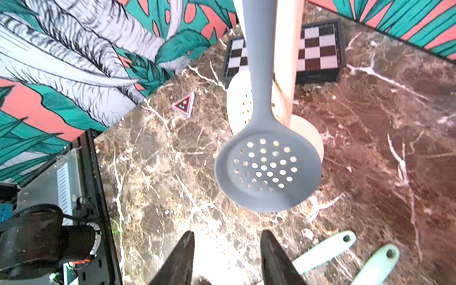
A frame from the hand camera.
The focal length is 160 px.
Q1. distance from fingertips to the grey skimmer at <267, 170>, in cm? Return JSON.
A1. {"value_cm": 7.3}

